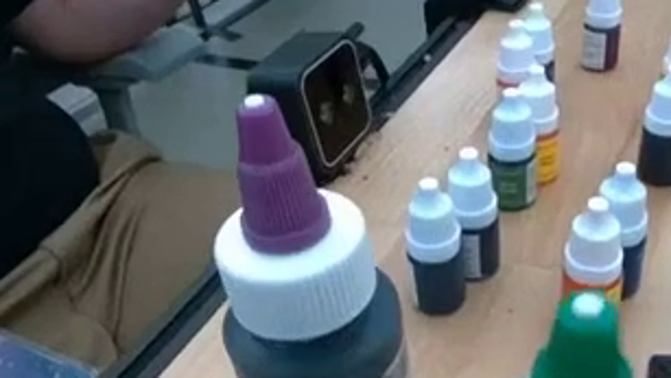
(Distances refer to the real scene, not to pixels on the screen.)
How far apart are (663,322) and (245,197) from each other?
159mm

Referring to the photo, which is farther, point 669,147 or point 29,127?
point 29,127

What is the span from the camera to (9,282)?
63.2 cm

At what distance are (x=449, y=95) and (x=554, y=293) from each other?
0.153 metres

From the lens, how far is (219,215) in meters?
0.714

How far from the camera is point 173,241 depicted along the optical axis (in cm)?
69.4

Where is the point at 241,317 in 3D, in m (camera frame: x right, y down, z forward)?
(-0.016, 0.023, 0.129)

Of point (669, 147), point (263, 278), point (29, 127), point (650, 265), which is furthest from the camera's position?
point (29, 127)

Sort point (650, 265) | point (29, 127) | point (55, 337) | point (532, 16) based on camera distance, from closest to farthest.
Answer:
point (650, 265) → point (532, 16) → point (55, 337) → point (29, 127)

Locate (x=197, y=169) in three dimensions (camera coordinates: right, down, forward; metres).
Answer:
(-0.142, -0.019, 0.801)

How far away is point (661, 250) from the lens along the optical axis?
0.244 m

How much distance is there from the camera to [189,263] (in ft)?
2.218

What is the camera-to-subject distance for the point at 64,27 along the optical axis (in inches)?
31.67

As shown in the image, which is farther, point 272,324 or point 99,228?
point 99,228

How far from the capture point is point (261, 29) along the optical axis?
103.44 inches

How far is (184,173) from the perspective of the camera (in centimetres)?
78.3

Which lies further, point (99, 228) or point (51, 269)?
point (99, 228)

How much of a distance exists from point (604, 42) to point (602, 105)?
3.8cm

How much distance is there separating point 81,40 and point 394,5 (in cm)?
197.4

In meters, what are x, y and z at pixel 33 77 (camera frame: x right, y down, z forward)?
(-0.314, -0.115, 0.832)

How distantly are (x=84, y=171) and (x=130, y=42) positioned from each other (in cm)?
17.1

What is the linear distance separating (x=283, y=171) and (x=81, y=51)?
2.523 feet

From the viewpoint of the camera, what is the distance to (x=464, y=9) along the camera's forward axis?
450 millimetres
